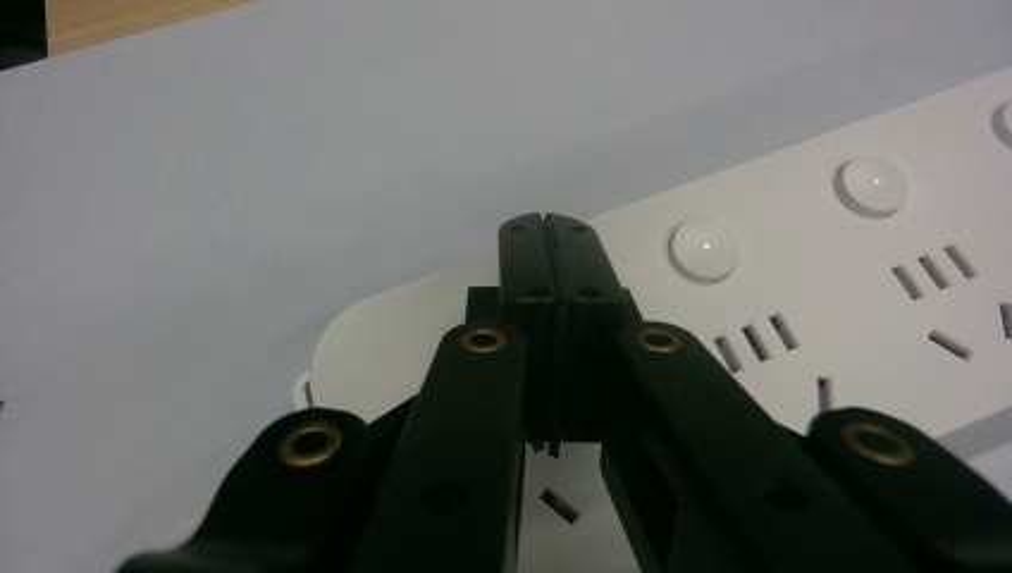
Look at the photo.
Test: the round button at (705, 244) width greater than 1 in? True or false?

False.

